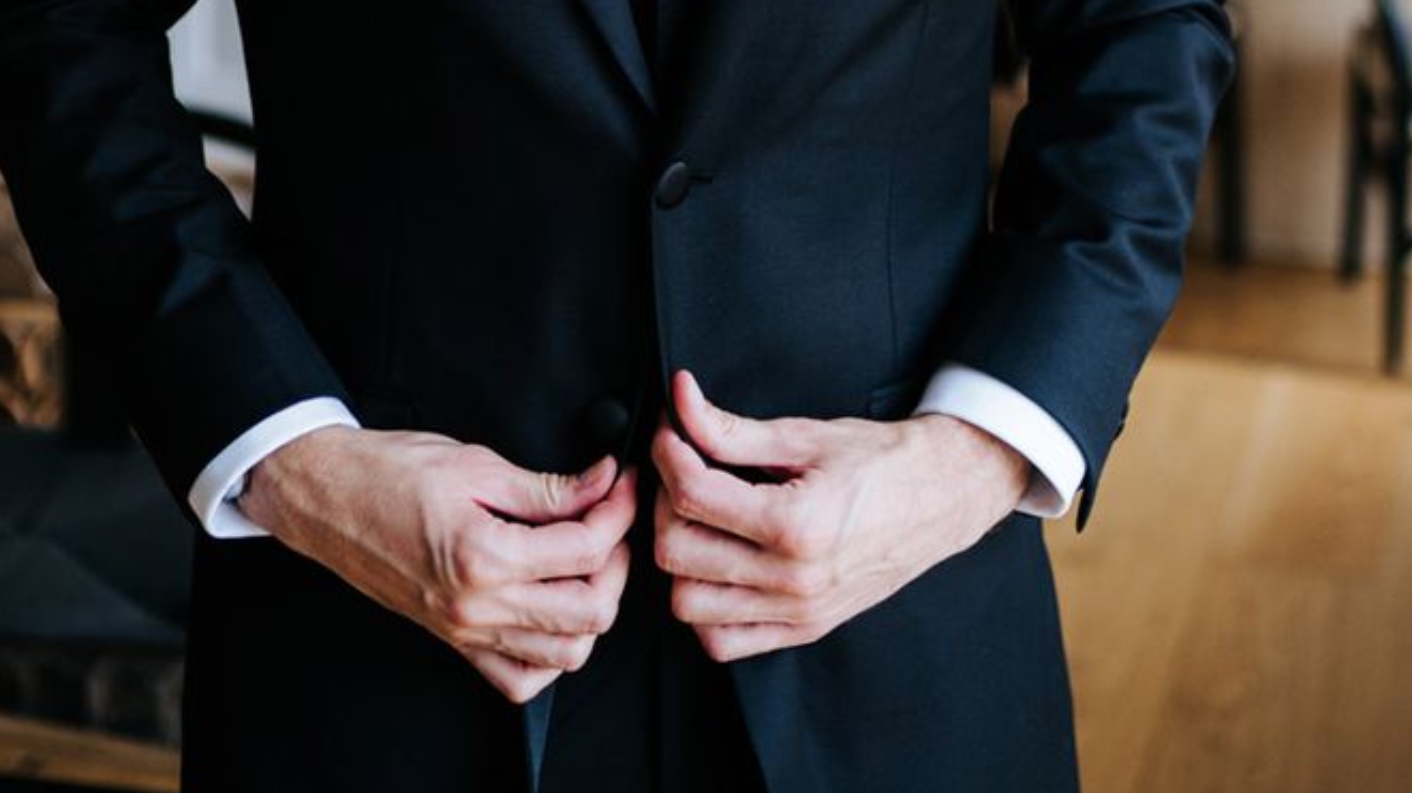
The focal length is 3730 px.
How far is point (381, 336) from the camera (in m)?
1.796
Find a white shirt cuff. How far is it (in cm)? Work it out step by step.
Pixel: (1015, 432)
Opposite edges: (940, 368), (1077, 490)
Size in the image = sqrt((1077 - 940)**2 + (490 - 368)**2) = 183 px
Actual size ~ 8.6 cm
Depth = focal length * actual size / size in the image = 3730 * 8.6 / 183 = 175.3 cm
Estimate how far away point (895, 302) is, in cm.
182.1
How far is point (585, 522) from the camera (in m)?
1.713
